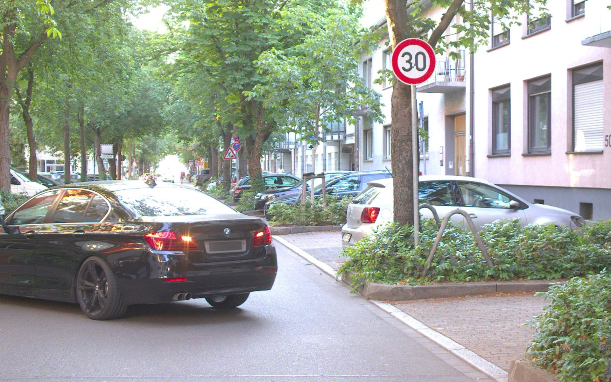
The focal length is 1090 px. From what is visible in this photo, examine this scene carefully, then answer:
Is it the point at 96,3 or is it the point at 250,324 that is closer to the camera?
the point at 250,324

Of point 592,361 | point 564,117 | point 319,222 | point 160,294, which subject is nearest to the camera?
point 592,361

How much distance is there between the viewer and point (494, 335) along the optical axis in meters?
10.4

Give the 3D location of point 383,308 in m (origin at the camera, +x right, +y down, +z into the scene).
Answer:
(0.94, 1.41, 12.78)

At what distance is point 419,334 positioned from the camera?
1062 centimetres

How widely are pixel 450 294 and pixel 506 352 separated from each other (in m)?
3.73

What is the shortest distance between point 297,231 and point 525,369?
62.3 feet

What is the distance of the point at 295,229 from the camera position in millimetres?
26894

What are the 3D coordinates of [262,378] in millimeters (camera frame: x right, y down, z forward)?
(-303, 1408, 8103)

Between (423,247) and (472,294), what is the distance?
127cm

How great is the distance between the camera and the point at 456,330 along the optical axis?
10722 millimetres

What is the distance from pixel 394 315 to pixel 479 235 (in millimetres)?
4753

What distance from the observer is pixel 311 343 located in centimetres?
993

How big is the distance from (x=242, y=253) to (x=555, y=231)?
20.6 ft

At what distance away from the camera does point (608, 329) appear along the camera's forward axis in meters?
6.48

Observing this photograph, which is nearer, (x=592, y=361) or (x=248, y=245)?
(x=592, y=361)

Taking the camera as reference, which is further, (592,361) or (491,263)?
(491,263)

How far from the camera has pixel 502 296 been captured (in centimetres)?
1305

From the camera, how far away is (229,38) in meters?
40.1

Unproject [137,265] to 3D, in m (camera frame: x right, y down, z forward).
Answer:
(-1.65, 0.78, 10.85)

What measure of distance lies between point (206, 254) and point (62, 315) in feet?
6.28

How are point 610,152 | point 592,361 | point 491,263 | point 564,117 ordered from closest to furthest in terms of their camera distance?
point 592,361 → point 491,263 → point 610,152 → point 564,117

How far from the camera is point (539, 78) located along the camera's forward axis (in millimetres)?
27551
